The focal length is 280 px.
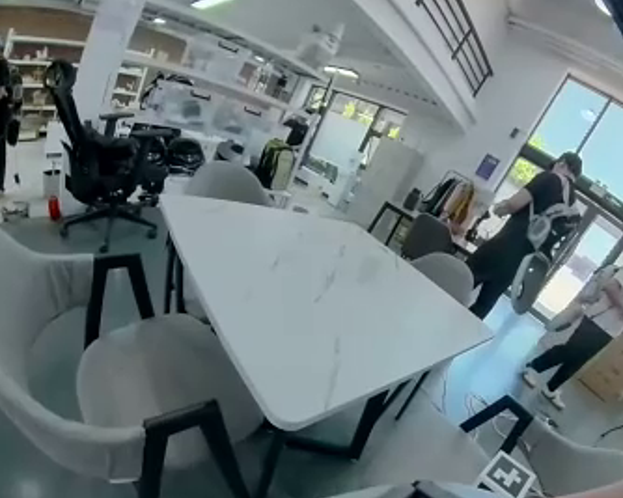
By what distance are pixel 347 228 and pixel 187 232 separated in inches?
23.19

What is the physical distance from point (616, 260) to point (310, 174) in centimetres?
606.1

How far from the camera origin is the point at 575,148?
134.60 inches

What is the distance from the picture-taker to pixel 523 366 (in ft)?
6.62

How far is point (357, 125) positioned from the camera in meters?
5.93

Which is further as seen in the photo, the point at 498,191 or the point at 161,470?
the point at 498,191

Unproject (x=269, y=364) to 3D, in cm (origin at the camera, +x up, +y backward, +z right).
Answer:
(-13.2, -32.5, -5.5)

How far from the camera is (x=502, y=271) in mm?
1669

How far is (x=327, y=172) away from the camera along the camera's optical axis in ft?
20.79

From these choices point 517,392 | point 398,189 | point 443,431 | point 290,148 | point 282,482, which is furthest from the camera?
point 398,189

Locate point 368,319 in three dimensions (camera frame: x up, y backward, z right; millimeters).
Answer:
(-126, -496, 99)

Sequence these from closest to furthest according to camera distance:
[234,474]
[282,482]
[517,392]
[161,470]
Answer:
[161,470], [234,474], [282,482], [517,392]

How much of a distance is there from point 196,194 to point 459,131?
198.03 inches

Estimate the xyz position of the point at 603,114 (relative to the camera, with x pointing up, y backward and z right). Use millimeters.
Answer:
(2672, -3092, 4288)

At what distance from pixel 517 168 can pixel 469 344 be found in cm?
490.8

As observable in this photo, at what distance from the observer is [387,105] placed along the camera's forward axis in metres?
5.51

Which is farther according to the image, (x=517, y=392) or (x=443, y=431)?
(x=517, y=392)

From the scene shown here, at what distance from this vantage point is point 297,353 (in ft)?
1.17

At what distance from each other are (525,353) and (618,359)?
1320 mm

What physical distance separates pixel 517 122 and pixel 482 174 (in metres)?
1.10

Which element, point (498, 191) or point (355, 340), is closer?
point (355, 340)

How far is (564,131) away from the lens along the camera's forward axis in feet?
11.64

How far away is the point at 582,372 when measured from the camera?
2.07 m
